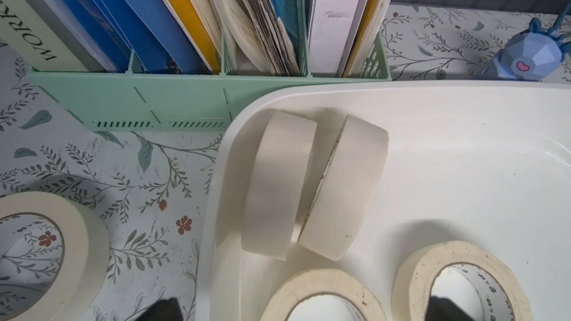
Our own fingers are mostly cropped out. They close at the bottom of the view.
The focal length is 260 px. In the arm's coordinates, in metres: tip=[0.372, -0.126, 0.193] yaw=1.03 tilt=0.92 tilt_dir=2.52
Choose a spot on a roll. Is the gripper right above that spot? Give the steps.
Roll: at (16, 273)
Spot straight below the gripper: (282, 303)
Offset right in the image ≈ -0.246 m
Offset up in the image ≈ 0.024 m
Image right, in the arm's axes = (cos(yaw), sin(yaw)) = (cos(1.03), sin(1.03)) = (0.515, 0.857)
Image up, in the arm's axes = (-sin(yaw), cos(yaw)) = (-0.857, 0.515)
Move = offset right × image right + offset up × image up = -0.246 × (0.515, 0.857) + 0.024 × (-0.857, 0.515) = (-0.147, -0.198) m
New position = tip + move = (0.372, -0.126) + (-0.147, -0.198) = (0.225, -0.324) m
Length of the move = √((-0.147)² + (-0.198)²) = 0.247 m
Lined up (within 0.02 m)? 0.247 ≥ 0.02, so no
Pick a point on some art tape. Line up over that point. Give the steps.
Art tape: at (280, 167)
Spot straight below the gripper: (282, 303)
Offset right in the image ≈ -0.007 m
Offset up in the image ≈ 0.081 m
Image right, in the arm's axes = (cos(yaw), sin(yaw)) = (cos(1.03), sin(1.03)) = (0.515, 0.857)
Image up, in the arm's axes = (-sin(yaw), cos(yaw)) = (-0.857, 0.515)
Move = offset right × image right + offset up × image up = -0.007 × (0.515, 0.857) + 0.081 × (-0.857, 0.515) = (-0.073, 0.036) m
New position = tip + move = (0.372, -0.126) + (-0.073, 0.036) = (0.299, -0.090) m
Length of the move = √((-0.073)² + 0.036²) = 0.081 m
Lined up before the move (within 0.02 m)? 0.081 ≥ 0.02, so no
